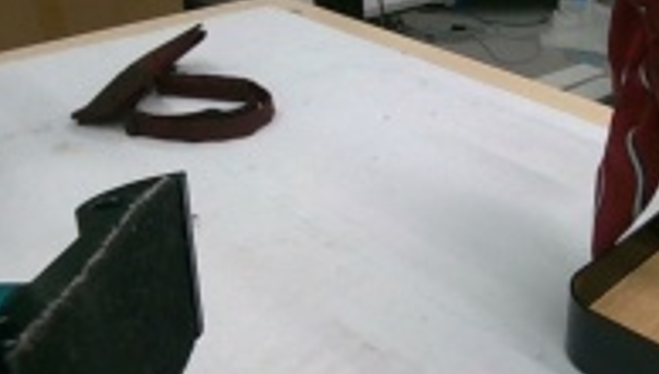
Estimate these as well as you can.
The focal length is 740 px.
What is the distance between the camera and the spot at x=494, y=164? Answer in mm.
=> 417
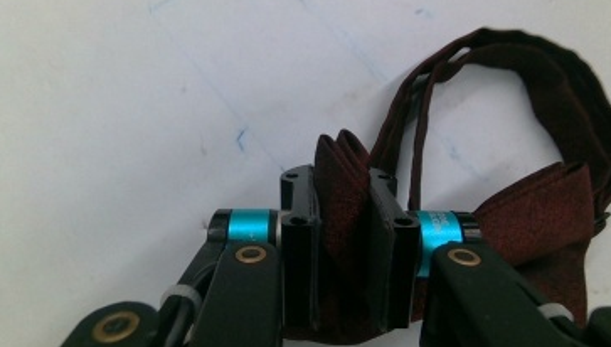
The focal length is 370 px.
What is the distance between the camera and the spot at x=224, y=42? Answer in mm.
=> 147
